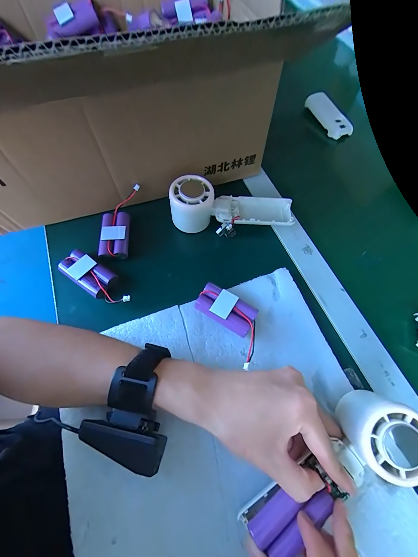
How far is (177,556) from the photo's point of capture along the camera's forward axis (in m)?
0.197

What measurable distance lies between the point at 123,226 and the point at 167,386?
212 mm

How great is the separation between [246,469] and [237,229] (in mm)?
267

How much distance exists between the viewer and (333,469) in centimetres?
18.3

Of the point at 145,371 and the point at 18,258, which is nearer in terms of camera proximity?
the point at 145,371

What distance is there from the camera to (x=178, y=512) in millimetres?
209

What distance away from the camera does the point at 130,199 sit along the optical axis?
341mm

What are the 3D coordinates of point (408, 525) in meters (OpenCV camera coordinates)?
(0.168, 0.207, 0.206)

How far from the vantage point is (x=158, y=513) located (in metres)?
0.208

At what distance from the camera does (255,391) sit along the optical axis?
191 mm

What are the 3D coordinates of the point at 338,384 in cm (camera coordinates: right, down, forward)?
(13.5, 11.0, 25.7)

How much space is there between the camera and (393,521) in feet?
0.680

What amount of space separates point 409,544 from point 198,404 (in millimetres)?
211

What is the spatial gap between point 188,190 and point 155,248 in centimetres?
8.9

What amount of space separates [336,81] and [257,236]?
754 millimetres

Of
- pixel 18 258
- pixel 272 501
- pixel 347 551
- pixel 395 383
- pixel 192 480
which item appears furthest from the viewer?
pixel 18 258

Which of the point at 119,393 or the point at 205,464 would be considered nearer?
the point at 119,393

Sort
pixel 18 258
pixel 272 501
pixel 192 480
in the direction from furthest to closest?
pixel 18 258
pixel 192 480
pixel 272 501

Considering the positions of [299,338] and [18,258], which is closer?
[299,338]

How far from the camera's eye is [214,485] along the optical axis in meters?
0.219

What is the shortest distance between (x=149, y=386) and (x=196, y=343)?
0.269ft

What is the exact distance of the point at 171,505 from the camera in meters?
0.211

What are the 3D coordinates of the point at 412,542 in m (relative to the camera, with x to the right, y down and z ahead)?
(0.167, 0.217, 0.202)
